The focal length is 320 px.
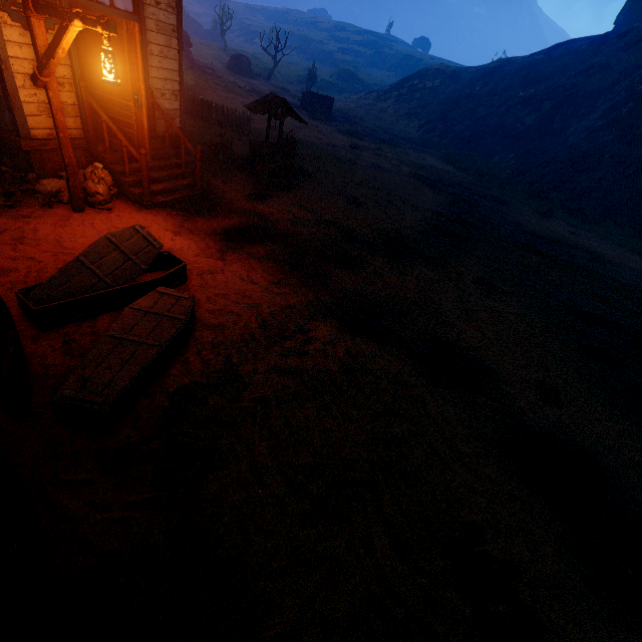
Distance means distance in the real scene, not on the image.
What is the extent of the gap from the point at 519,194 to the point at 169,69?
21245mm

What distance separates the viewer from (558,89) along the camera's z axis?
31.4m

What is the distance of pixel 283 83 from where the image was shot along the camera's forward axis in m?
48.1

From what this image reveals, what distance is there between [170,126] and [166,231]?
13.4 ft

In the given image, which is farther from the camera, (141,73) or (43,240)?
(141,73)

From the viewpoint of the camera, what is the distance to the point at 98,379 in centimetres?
306

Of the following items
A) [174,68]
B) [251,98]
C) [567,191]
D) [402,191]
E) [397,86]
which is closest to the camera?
[174,68]

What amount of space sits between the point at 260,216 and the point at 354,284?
11.2ft

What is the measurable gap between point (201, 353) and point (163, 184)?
18.4 ft

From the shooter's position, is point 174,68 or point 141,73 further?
point 174,68

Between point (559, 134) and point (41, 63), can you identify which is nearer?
point (41, 63)

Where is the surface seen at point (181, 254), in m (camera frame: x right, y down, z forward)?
(-2.58, -1.23, 5.93)

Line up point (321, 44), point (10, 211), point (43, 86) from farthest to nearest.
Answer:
point (321, 44) > point (10, 211) > point (43, 86)

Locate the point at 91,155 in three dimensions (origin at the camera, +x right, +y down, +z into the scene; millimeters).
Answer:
(-5196, -3741, 7277)

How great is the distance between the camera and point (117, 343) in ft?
11.3

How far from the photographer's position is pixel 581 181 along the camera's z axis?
2097cm

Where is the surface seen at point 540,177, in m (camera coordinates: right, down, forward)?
(15.66, -10.29, 22.94)

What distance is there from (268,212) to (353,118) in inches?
1315

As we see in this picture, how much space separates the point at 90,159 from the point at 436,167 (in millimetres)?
21868

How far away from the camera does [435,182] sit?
58.6ft

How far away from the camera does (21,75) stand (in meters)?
5.61

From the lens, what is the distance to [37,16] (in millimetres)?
4625

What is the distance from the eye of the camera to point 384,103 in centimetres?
4122
